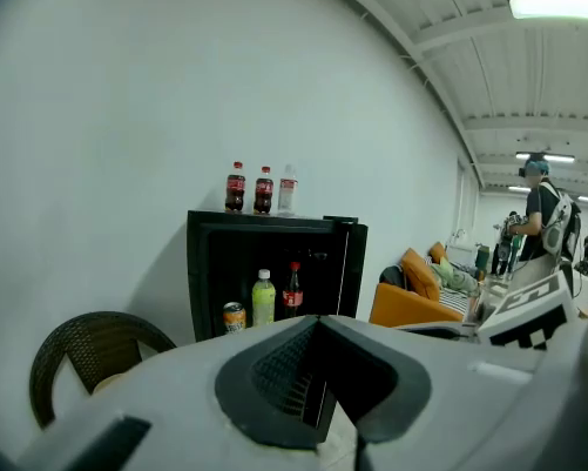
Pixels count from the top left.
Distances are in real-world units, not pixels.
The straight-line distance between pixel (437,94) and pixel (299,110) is 239 cm.
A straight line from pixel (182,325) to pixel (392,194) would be 159 cm long.
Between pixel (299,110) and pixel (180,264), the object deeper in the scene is pixel (299,110).
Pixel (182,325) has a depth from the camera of 67 cm.
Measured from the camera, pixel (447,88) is 139 cm away.
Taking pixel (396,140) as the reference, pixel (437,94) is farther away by 31 cm.
